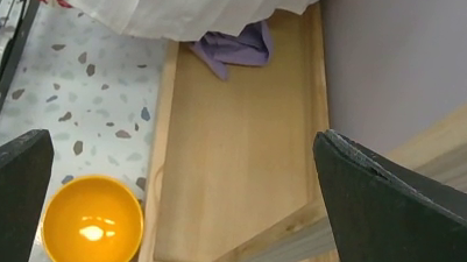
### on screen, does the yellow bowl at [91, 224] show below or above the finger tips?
below

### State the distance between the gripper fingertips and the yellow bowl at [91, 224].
~42.7 centimetres

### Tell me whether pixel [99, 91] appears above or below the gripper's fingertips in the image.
above

